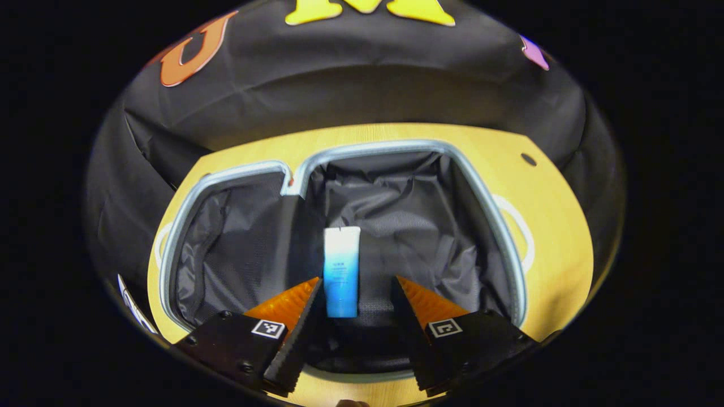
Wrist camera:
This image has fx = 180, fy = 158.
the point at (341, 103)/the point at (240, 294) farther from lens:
The point at (341, 103)
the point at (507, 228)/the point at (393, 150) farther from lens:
The point at (393, 150)
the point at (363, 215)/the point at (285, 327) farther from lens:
The point at (363, 215)
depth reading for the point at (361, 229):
0.205 meters
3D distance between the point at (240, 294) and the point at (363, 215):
0.185 meters
